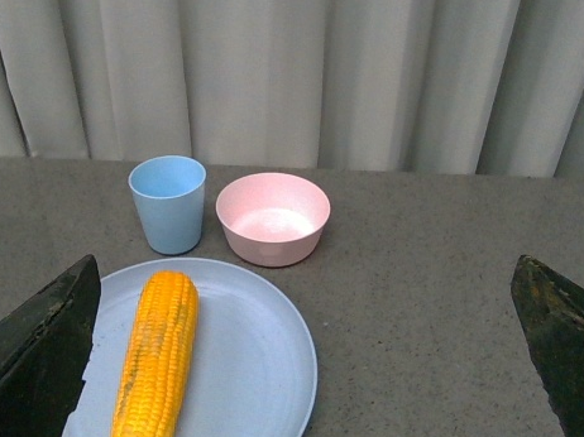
### Would at least one of these be false in the camera view: 'the corn is left of the gripper', 'the gripper is right of the corn'?
No

### Pulling the corn to centre it in the picture: is the leading edge its left or right side?
Right

